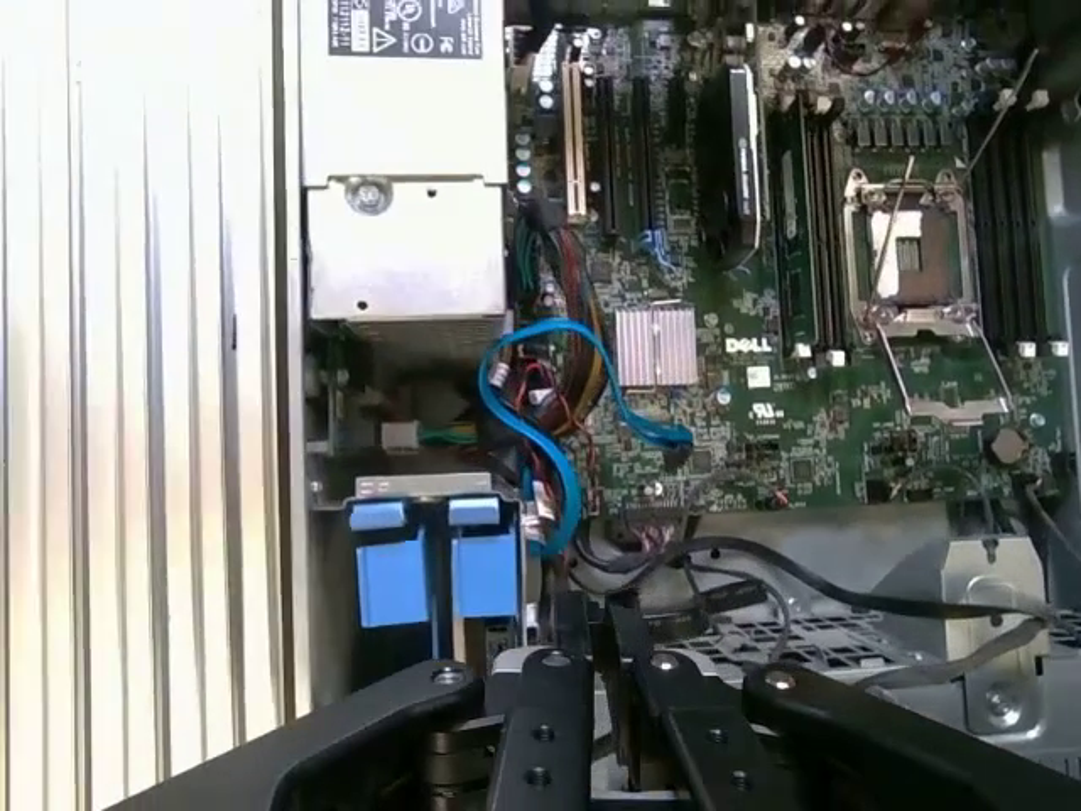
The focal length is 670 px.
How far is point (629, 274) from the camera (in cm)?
36.8
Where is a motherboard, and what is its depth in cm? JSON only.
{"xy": [823, 286], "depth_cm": 37.0}
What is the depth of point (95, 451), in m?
0.353
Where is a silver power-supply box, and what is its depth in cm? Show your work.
Pixel: (402, 102)
Endpoints: (304, 179), (505, 179)
Span in the image = 505 − 304 = 201 px
Actual span ≈ 6.3 cm
Depth = focal length × actual span ÷ span in the image = 670 × 6.3 ÷ 201 = 21.0 cm
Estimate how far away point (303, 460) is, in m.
0.206
